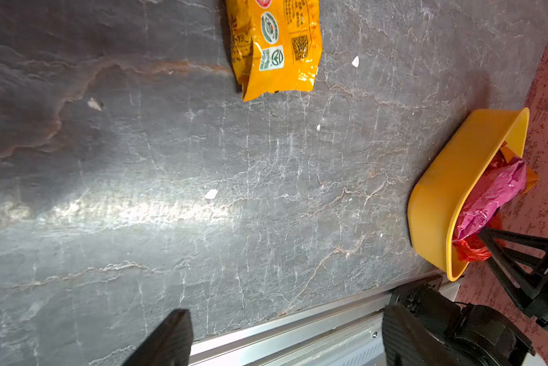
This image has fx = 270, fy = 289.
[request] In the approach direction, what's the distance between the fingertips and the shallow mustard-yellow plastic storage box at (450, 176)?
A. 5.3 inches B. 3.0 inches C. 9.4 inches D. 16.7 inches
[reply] C
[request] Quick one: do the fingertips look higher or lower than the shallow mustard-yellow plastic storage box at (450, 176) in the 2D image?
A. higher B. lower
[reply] B
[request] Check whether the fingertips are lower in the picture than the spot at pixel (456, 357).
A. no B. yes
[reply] A
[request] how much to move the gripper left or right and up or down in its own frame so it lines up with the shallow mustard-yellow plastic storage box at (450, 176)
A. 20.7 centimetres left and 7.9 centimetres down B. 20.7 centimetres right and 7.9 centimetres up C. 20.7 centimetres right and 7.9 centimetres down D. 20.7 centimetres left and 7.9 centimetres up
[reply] C
